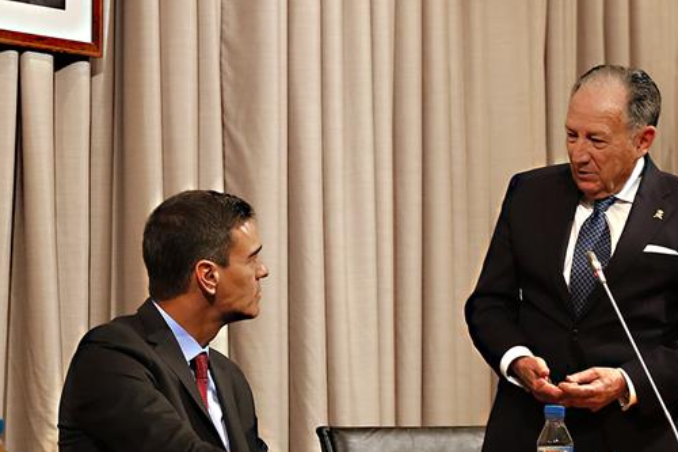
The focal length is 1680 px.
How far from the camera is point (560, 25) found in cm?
517

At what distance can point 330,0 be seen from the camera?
14.2ft

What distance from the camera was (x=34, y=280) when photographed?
3540 mm

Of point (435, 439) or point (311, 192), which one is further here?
point (311, 192)

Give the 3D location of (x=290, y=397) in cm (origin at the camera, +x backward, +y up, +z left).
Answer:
(-420, -43, 12)

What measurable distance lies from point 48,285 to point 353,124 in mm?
1145

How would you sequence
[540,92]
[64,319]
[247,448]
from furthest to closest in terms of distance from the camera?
1. [540,92]
2. [64,319]
3. [247,448]

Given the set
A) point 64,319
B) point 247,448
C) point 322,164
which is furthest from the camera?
point 322,164

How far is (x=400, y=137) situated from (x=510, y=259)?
1414mm

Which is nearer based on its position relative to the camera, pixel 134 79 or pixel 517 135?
pixel 134 79

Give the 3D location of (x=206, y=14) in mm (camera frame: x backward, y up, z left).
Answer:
(-4019, 503, 316)

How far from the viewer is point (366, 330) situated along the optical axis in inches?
172

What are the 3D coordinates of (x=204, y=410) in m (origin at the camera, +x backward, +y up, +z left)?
(-2.62, -0.29, 0.21)

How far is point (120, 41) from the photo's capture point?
3868 mm

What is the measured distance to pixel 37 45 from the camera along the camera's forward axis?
357cm

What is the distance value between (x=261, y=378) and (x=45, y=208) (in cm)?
77

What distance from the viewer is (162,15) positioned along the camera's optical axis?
154 inches

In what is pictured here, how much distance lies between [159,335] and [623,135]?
37.5 inches

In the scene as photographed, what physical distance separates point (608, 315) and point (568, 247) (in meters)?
0.15

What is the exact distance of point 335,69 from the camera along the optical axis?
4322mm

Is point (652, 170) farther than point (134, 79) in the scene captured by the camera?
No

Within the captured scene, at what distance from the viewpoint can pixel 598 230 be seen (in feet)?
10.1

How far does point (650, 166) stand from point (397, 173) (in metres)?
1.46
